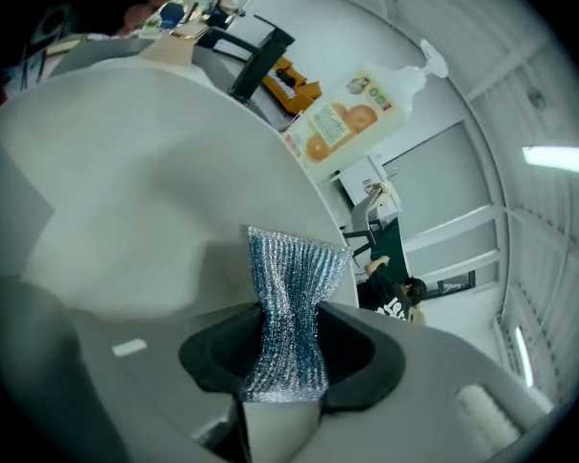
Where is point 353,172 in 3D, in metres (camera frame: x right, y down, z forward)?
(1.008, -0.931, 2.074)

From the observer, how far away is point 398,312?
74.0 cm

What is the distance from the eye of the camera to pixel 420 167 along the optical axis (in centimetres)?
182.3

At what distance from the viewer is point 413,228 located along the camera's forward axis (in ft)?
7.470

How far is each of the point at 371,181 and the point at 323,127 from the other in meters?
2.253

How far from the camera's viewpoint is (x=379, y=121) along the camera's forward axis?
4.85 inches

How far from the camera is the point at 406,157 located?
74.45 inches

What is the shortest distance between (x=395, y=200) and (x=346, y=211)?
2.599ft

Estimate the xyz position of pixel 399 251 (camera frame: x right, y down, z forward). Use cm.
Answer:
(169.7, 30.3, 189.8)

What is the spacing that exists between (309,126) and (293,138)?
0.030 metres

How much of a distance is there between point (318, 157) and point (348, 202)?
2.578 m

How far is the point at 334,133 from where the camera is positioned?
0.154 metres

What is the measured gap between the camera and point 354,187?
2.162 meters

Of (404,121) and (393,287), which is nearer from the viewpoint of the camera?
(404,121)

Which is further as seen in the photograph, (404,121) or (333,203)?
(333,203)

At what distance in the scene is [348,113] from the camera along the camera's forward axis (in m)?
0.136

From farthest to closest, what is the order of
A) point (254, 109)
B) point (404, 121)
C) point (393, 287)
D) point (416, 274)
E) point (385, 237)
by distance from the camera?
point (416, 274) > point (385, 237) > point (393, 287) > point (254, 109) > point (404, 121)
